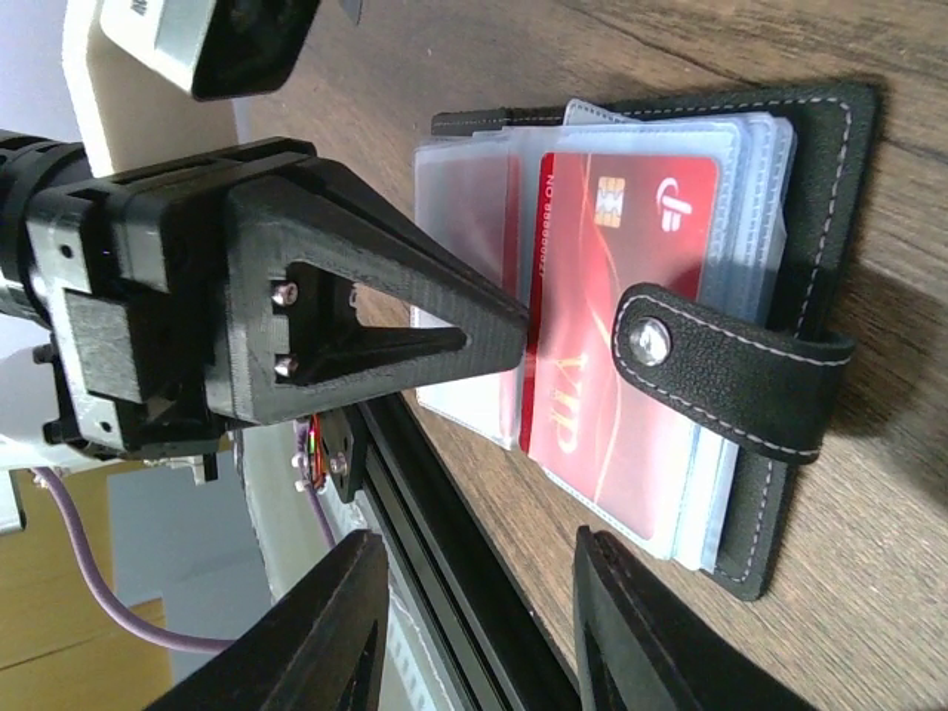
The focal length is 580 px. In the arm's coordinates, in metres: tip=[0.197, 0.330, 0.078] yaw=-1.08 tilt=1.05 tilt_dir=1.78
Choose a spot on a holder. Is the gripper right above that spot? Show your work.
Holder: at (830, 222)
Going straight down, the gripper lands at: (709, 490)
Error right in the image ≈ 0.017 m
Error up in the image ≈ 0.055 m
Image right, in the arm's axes = (cos(yaw), sin(yaw)) = (cos(-1.08), sin(-1.08)) = (0.471, -0.882)
Image up, in the arm's axes = (-sin(yaw), cos(yaw)) = (0.882, 0.471)
Move = error right × image right + error up × image up = 0.017 × (0.471, -0.882) + 0.055 × (0.882, 0.471) = (0.057, 0.011) m
Goal = tip + move = (0.197, 0.330) + (0.057, 0.011) = (0.254, 0.341) m
Length of the move = √(0.057² + 0.011²) = 0.058 m
Lined up (within 0.02 m)? 0.058 ≥ 0.02, so no
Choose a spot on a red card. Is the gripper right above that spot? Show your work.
Red card: at (585, 326)
Going straight down, the gripper lands at: (709, 490)
Error right in the image ≈ -0.036 m
Error up in the image ≈ 0.031 m
Image right, in the arm's axes = (cos(yaw), sin(yaw)) = (cos(-1.08), sin(-1.08)) = (0.471, -0.882)
Image up, in the arm's axes = (-sin(yaw), cos(yaw)) = (0.882, 0.471)
Move = error right × image right + error up × image up = -0.036 × (0.471, -0.882) + 0.031 × (0.882, 0.471) = (0.010, 0.046) m
Goal = tip + move = (0.197, 0.330) + (0.010, 0.046) = (0.207, 0.376) m
Length of the move = √(0.010² + 0.046²) = 0.047 m
Lined up (within 0.02 m)? 0.047 ≥ 0.02, so no
